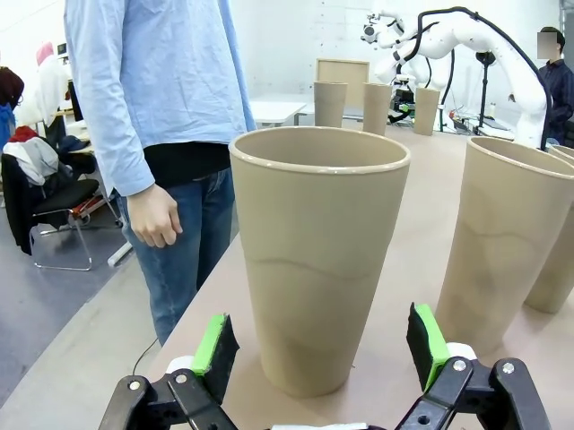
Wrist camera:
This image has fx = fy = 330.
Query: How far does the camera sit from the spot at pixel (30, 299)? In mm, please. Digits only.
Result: 1425
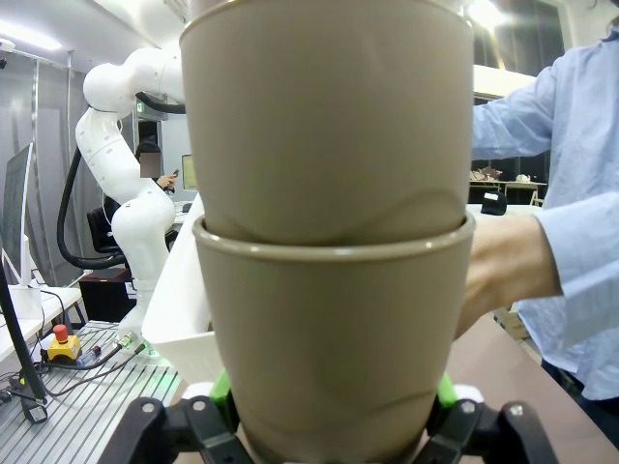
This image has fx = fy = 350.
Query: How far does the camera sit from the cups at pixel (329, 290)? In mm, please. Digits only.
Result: 65
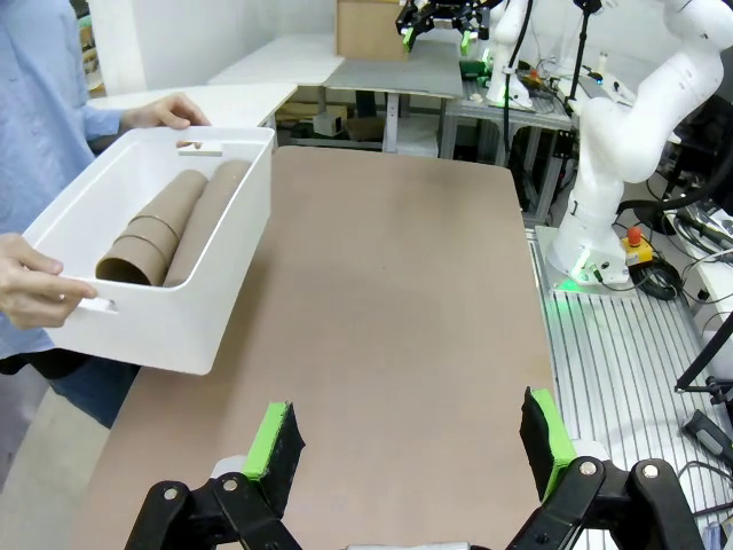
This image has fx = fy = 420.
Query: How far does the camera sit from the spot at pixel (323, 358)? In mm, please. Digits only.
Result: 576
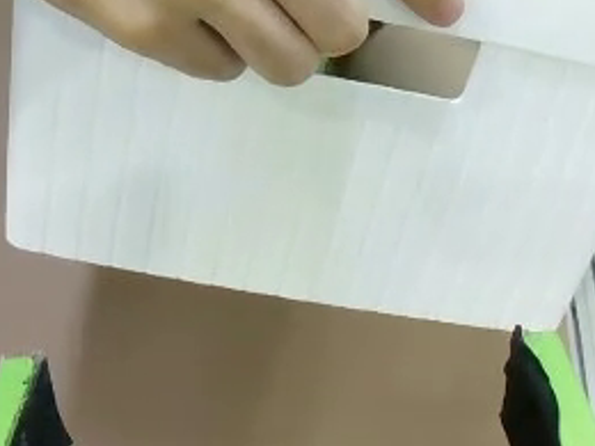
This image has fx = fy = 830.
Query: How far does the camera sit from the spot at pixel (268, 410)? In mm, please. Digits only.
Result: 518
